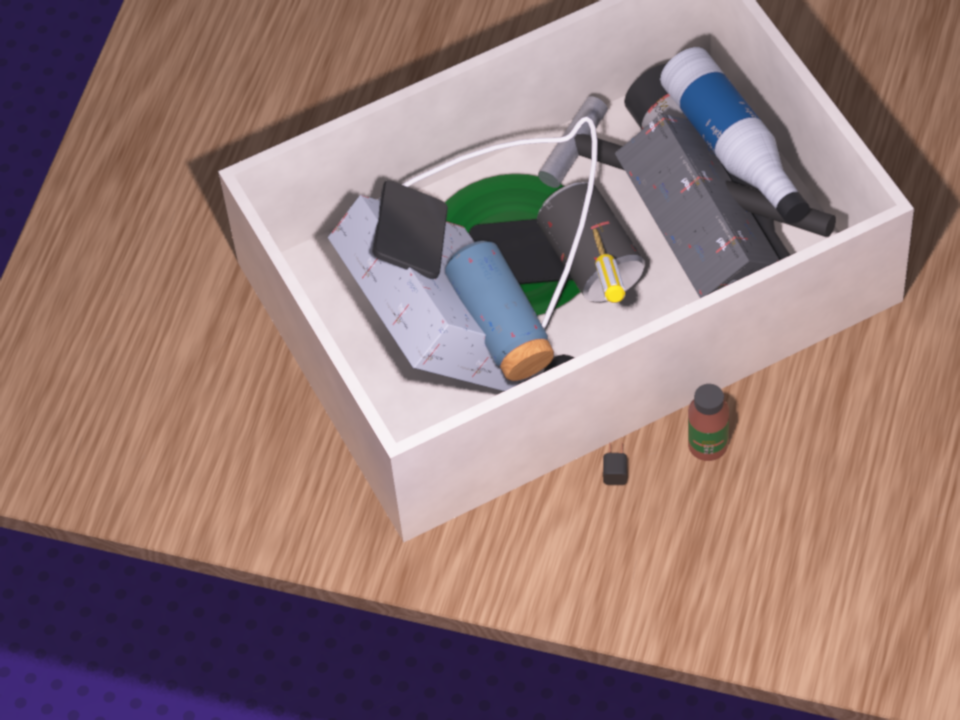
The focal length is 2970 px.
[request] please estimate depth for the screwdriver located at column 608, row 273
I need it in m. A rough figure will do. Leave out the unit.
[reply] 3.0
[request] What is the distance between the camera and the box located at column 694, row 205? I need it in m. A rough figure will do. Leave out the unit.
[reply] 3.1
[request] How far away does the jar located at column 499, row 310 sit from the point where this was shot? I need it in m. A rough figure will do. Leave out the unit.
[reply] 3.0
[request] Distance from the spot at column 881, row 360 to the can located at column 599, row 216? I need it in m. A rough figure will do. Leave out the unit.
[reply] 0.3
